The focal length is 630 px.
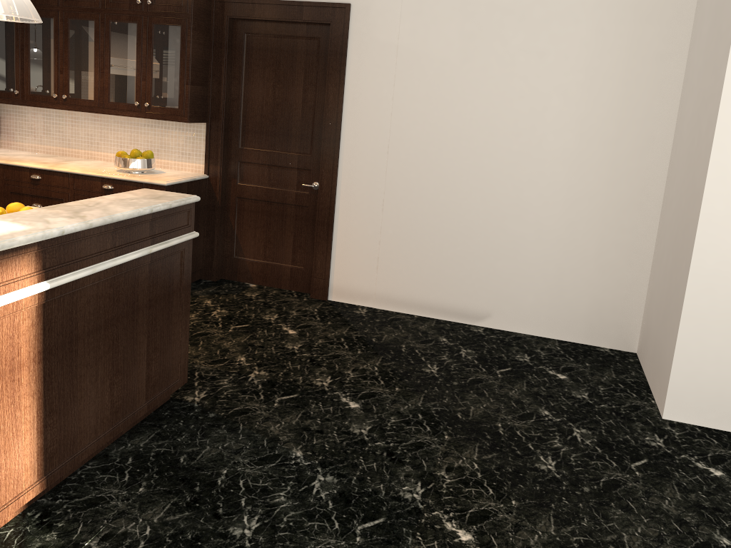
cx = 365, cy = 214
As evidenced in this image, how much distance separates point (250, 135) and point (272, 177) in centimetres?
39

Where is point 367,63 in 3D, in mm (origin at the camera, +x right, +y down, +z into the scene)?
(19, -1142, 4775)

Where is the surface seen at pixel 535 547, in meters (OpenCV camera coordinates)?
(0.65, 1.28, 2.42)

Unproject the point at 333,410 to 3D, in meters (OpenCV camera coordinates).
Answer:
(-0.17, 1.04, 3.35)

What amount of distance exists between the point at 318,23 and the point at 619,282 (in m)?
2.97

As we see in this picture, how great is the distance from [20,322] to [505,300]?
3447mm

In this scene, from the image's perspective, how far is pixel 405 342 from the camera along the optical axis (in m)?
4.39

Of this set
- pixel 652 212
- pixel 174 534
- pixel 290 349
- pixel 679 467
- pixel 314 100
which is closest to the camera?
pixel 174 534

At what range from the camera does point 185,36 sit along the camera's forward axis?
4.81 metres

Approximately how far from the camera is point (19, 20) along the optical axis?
2.35 metres

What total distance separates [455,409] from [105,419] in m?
1.80

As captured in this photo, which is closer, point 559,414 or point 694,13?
point 559,414

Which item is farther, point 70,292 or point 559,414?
point 559,414

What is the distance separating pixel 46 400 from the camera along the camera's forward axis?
2326mm

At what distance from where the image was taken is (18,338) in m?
2.16

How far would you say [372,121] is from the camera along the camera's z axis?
4834mm

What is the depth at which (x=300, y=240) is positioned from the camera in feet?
17.2

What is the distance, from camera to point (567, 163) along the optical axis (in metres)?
4.50

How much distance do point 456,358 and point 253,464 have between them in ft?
5.81

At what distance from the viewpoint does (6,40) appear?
526 cm

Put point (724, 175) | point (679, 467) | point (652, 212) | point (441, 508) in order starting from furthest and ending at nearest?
point (652, 212) → point (724, 175) → point (679, 467) → point (441, 508)

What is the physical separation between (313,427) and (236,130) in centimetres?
284

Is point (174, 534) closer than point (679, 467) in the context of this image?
Yes
